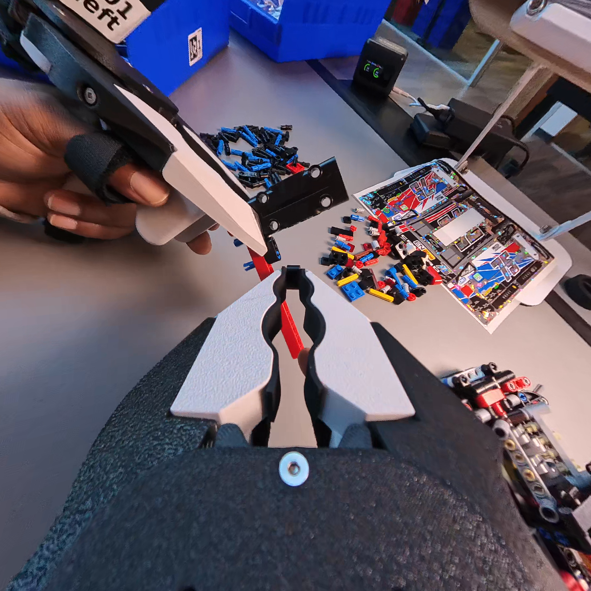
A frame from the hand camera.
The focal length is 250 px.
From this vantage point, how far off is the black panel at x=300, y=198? The z-distance from the camera to the black panel at x=300, y=198 is 14 cm.
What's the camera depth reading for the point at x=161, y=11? The depth of the point at x=161, y=11 is 24 cm.
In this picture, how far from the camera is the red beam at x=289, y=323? The photo places the red beam at x=289, y=323 at a depth of 15 cm.
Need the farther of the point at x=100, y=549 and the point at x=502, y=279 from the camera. Of the point at x=100, y=549 and the point at x=502, y=279, the camera is farther from the point at x=502, y=279.
